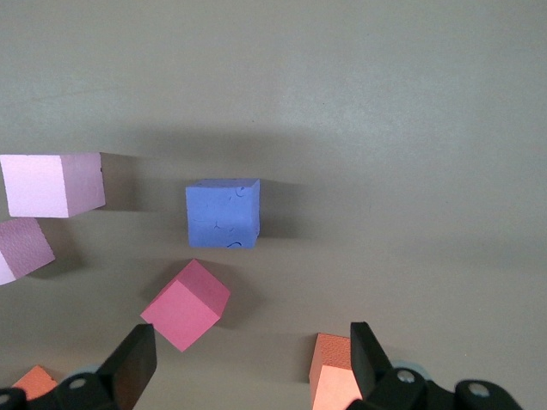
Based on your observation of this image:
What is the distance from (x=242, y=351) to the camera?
40.7 centimetres

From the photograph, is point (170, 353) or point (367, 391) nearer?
point (367, 391)

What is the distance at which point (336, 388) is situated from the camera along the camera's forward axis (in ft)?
1.124

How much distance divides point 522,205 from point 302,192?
0.235 m

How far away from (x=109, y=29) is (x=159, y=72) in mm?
64

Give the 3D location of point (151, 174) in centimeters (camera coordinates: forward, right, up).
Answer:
(36.6, -13.4, 3.4)

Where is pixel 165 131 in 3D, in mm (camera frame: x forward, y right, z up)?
(355, -115, 79)

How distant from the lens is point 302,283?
0.383 metres

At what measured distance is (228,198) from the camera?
0.307 meters

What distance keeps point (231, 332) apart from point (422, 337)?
0.228 meters

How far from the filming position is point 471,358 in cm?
39.1

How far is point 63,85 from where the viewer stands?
351 mm

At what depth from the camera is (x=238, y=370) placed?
0.413m

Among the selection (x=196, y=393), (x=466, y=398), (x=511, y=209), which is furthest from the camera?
(x=196, y=393)

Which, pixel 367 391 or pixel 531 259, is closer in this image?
pixel 367 391

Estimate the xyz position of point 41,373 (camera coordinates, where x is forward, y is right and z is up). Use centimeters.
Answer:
(42.6, -30.0, -21.8)

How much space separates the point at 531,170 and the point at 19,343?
636 mm

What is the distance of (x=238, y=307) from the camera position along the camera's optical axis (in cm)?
39.4

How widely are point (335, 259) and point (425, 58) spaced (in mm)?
227

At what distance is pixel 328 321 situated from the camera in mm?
392

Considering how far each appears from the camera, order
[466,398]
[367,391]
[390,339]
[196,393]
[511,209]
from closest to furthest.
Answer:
[466,398] → [367,391] → [511,209] → [390,339] → [196,393]

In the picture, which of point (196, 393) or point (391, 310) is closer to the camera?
point (391, 310)

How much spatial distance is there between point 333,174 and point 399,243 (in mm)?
108
